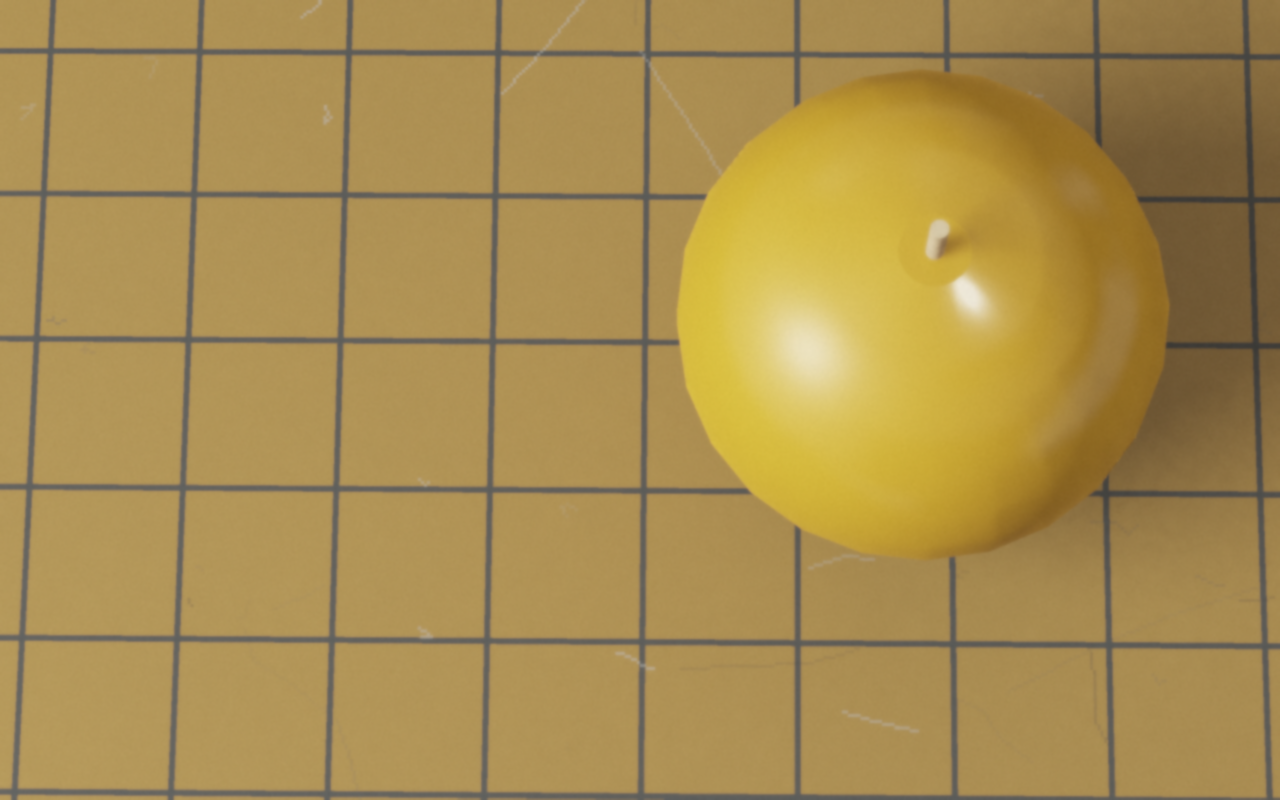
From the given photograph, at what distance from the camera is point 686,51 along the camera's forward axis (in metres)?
0.613

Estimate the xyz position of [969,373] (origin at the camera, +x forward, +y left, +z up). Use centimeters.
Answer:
(53.7, -4.4, 0.4)

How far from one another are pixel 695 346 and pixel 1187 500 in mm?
86

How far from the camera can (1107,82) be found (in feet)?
2.005

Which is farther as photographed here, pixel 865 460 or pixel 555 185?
pixel 555 185

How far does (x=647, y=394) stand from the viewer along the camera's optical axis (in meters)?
0.600

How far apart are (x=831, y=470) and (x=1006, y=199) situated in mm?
44

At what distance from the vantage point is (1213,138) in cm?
60.9

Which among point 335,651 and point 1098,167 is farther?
point 335,651

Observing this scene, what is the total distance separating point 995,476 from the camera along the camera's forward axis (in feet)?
1.784

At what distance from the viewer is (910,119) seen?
0.548 m

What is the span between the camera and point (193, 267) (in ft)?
1.986

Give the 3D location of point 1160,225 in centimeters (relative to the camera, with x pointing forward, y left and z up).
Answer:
(60.5, -7.9, 2.7)

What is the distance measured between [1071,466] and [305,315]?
12.5 cm

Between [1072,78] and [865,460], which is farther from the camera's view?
[1072,78]

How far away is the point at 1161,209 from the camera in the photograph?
606 millimetres

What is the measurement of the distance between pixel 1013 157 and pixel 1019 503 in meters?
0.048

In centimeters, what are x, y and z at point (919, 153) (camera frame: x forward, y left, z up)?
(54.3, -3.8, 3.4)

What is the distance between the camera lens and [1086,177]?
1.803 ft

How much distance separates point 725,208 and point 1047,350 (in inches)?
1.98

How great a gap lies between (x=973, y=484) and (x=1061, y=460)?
0.013m
